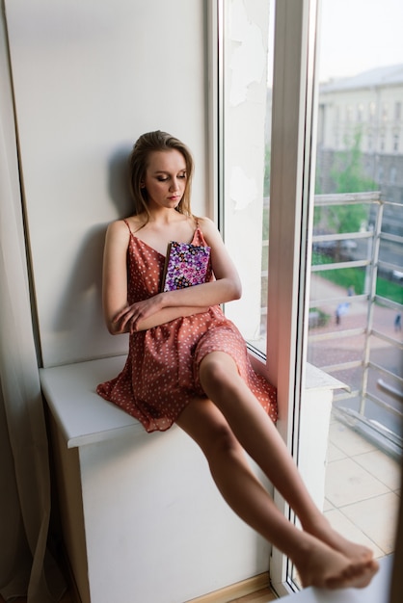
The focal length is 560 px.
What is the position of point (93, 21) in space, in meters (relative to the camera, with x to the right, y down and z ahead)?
(-0.30, -0.78, 1.55)

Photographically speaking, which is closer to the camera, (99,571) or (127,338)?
(99,571)

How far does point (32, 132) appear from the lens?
1.54m

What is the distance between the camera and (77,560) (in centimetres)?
159

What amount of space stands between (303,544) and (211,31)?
143 cm

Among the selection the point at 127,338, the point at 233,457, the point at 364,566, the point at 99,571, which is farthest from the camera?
the point at 127,338

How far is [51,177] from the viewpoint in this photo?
5.22 feet

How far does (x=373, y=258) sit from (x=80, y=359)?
962 mm

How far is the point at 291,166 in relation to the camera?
4.43ft

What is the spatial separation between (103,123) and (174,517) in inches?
44.4

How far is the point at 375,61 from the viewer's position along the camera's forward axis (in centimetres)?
113

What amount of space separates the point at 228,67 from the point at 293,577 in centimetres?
153

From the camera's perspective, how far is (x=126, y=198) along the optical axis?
170 cm

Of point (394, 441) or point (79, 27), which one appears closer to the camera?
point (394, 441)

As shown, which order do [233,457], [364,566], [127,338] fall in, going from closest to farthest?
1. [364,566]
2. [233,457]
3. [127,338]

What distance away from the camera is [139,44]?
1616mm

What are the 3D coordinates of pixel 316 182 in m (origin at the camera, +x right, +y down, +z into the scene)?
(0.28, -0.29, 1.35)

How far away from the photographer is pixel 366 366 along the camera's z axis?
1.32 metres

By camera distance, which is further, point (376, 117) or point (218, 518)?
point (218, 518)

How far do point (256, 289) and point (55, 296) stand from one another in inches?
25.1

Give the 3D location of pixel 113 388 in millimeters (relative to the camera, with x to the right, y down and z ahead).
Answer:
(-242, 239, 1537)

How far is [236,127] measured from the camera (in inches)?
69.1

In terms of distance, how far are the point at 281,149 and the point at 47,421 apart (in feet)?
3.49
